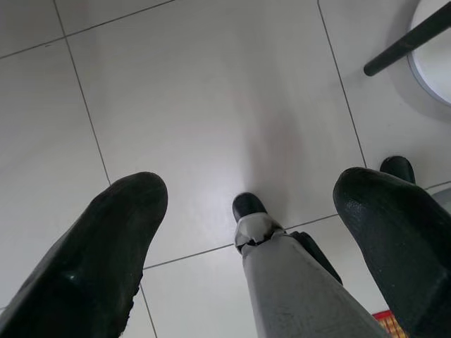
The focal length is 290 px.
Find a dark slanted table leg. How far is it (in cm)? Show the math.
Location: (405, 40)
Edges: (405, 34), (415, 48)
Apparent size = sqrt((415 - 405)**2 + (48 - 34)**2) = 17 px
Physical size ~ 2.8 cm
Depth = focal length * physical size / apparent size = 290 * 2.8 / 17 = 47.8 cm
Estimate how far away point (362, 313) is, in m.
0.134
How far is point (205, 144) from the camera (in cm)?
63.8
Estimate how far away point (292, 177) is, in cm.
63.8
